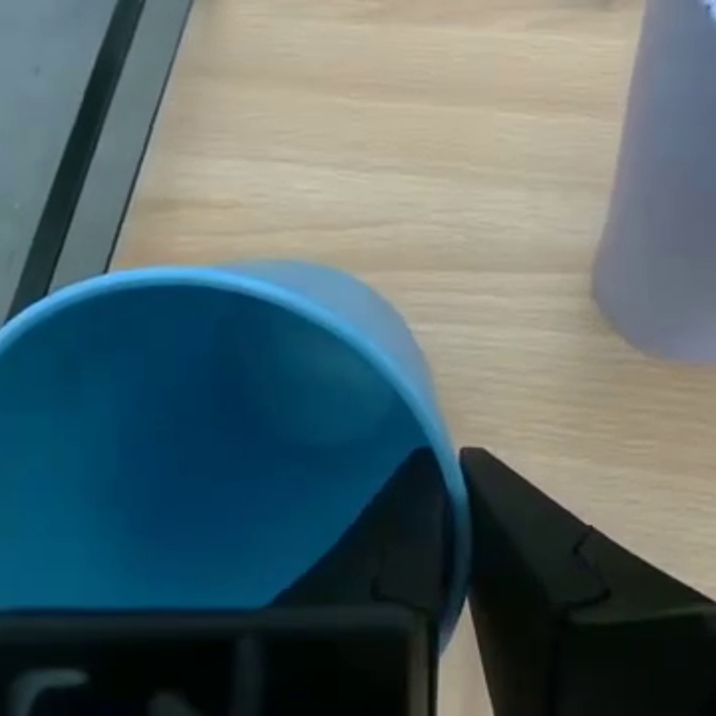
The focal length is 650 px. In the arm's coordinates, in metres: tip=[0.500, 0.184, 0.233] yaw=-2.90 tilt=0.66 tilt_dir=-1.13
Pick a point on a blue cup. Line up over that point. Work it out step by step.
Blue cup: pixel (191, 410)
Where the gripper would land: (478, 507)
Error right in the image ≈ -0.063 m
Error up in the image ≈ 0.019 m
Image right, in the arm's axes = (cos(yaw), sin(yaw)) = (cos(-2.90), sin(-2.90)) = (-0.971, -0.239)
Image up, in the arm's axes = (-sin(yaw), cos(yaw)) = (0.239, -0.971)
Move = error right * image right + error up * image up = -0.063 * (-0.971, -0.239) + 0.019 * (0.239, -0.971) = (0.066, -0.003) m
Target = tip + move = (0.500, 0.184) + (0.066, -0.003) = (0.566, 0.181) m
Length of the move = sqrt(0.066^2 + (-0.003)^2) = 0.066 m
Lined up before the move (within 0.02 m)? 0.066 >= 0.02, so no
